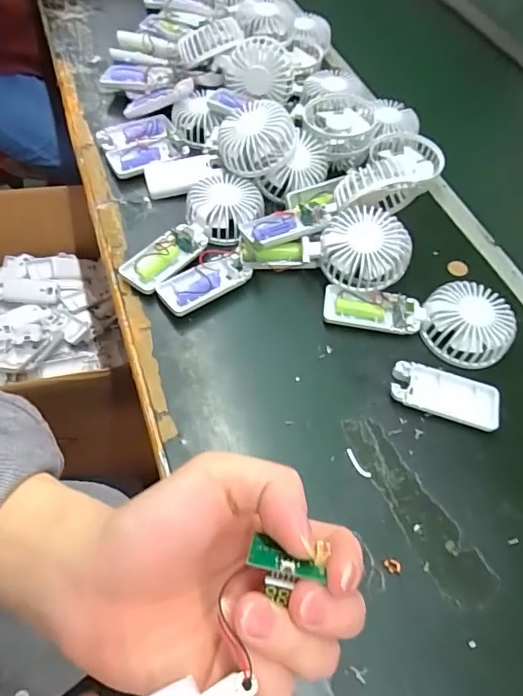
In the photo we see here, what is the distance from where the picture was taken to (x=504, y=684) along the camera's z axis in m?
0.326

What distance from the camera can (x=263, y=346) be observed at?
453 millimetres

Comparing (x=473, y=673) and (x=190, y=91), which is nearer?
(x=473, y=673)

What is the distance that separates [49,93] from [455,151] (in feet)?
3.099

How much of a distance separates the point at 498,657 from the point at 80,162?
0.637 m

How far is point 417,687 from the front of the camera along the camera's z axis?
0.322 metres

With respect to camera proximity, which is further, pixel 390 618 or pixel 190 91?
pixel 190 91

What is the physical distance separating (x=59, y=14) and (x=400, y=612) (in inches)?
35.18

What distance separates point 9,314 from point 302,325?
59.1 cm

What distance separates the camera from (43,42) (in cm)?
84.1

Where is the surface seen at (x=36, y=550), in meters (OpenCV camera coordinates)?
(-0.093, 0.084, 0.196)

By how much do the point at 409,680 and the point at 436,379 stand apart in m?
0.237

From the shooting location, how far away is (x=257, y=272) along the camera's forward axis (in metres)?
0.496

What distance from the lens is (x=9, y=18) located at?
795 mm

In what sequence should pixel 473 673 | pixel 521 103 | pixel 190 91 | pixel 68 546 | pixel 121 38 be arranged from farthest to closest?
1. pixel 521 103
2. pixel 121 38
3. pixel 190 91
4. pixel 473 673
5. pixel 68 546

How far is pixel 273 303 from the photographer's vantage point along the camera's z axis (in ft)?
1.580

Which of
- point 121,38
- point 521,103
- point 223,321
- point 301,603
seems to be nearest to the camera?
point 301,603

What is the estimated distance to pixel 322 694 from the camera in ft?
1.033

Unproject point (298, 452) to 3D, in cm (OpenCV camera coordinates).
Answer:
(3.2, 9.0, 40.7)

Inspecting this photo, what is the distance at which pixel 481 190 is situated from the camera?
1216 millimetres

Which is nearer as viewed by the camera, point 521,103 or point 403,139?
point 403,139

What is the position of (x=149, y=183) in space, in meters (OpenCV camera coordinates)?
(-0.131, -0.191, 0.550)

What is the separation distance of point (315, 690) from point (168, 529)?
0.220 meters
